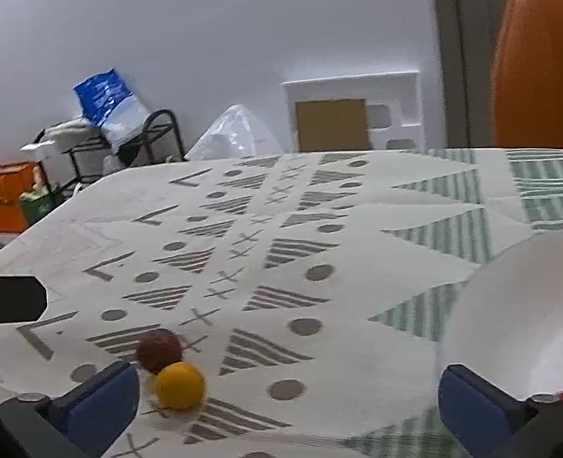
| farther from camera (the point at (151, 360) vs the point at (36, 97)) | the point at (36, 97) |
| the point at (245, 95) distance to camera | 1.83 meters |
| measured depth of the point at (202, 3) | 1.71 meters |
